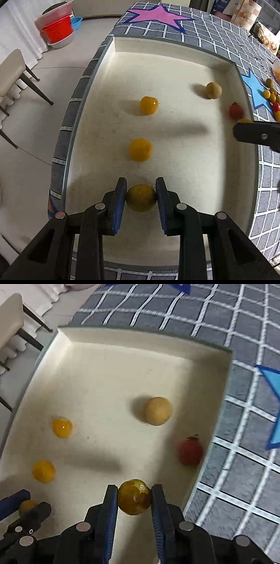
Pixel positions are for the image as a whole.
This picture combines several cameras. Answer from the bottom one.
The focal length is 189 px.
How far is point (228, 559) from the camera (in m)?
0.061
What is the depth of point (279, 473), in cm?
13.5
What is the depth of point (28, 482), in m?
0.206
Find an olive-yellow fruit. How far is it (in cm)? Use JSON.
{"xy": [134, 500], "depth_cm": 11.1}
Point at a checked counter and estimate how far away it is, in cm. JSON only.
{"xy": [260, 311], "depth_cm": 15.9}
